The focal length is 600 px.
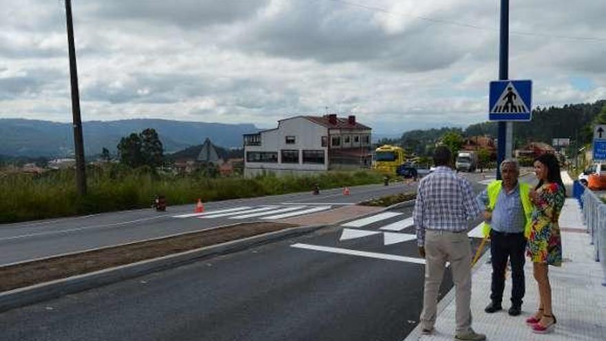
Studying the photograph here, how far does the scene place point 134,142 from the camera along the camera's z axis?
66.5 meters

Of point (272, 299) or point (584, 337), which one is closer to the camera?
point (584, 337)

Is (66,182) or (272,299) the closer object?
(272,299)

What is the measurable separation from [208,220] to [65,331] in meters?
11.8

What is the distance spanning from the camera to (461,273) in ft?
18.1

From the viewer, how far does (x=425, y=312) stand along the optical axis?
568 centimetres

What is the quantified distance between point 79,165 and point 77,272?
51.5ft

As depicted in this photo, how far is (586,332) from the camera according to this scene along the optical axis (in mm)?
5754

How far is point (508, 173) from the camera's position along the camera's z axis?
6176 millimetres

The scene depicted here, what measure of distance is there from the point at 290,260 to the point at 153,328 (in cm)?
402

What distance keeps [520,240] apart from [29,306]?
217 inches

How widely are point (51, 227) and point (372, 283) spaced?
11.8 meters

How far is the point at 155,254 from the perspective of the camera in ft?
31.5

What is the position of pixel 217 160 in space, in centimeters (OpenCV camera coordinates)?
(-356, -40, 2497)

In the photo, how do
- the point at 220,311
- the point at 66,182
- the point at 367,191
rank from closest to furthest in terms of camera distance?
the point at 220,311
the point at 66,182
the point at 367,191

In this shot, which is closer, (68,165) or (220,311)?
(220,311)

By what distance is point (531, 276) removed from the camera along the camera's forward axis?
841cm

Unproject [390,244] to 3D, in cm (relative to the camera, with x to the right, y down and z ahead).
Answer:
(177, 149, 1201)

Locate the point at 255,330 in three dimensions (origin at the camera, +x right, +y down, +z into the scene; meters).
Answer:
(-0.49, 1.63, 6.07)

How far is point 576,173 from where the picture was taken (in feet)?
192

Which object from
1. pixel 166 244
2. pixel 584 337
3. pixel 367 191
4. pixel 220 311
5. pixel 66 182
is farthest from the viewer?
pixel 367 191

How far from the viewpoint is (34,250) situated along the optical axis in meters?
11.6

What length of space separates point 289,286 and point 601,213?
4694mm
